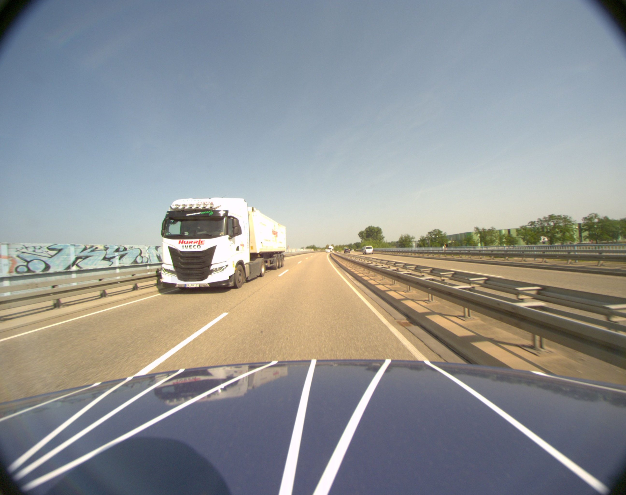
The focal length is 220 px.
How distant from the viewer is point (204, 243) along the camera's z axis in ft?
26.2

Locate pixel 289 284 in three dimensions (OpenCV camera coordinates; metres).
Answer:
(-1.21, 1.66, 10.65)

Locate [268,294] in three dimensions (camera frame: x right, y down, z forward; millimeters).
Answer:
(-1784, 1705, 8505)

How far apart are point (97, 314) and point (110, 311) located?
1.00 ft

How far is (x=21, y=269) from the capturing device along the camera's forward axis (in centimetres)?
765

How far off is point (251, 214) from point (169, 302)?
5691 mm

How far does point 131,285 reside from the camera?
850 centimetres

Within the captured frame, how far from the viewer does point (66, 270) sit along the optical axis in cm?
899

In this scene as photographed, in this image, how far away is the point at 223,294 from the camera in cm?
867

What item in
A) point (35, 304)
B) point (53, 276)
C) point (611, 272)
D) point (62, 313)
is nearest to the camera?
point (35, 304)

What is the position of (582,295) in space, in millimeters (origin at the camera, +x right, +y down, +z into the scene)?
(8719, 1466, 7145)

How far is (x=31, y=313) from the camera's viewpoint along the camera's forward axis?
21.2 ft

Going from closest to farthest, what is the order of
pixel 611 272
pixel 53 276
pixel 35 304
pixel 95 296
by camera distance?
pixel 35 304 → pixel 95 296 → pixel 53 276 → pixel 611 272

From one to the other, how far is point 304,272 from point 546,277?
12.8 m

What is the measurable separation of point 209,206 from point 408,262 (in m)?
20.0

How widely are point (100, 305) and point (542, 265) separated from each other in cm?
2159

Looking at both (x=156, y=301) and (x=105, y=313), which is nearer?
(x=105, y=313)

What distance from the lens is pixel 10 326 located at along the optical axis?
5.23 m

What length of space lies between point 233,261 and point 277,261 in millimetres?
9072

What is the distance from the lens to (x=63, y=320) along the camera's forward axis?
5.71 meters

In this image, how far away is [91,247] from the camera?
1008 centimetres

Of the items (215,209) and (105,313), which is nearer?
(105,313)
